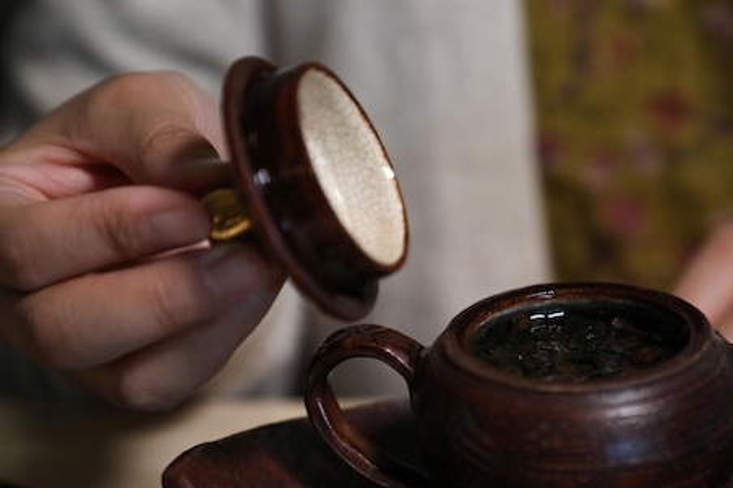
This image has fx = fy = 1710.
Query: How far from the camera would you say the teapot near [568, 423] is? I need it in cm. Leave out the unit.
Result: 42
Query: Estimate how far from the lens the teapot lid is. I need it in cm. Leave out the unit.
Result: 41
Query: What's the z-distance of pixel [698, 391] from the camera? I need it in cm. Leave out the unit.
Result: 43
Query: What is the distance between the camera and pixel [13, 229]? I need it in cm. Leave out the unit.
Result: 47
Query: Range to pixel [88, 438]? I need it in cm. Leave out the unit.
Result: 60
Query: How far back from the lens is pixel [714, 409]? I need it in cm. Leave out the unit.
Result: 43
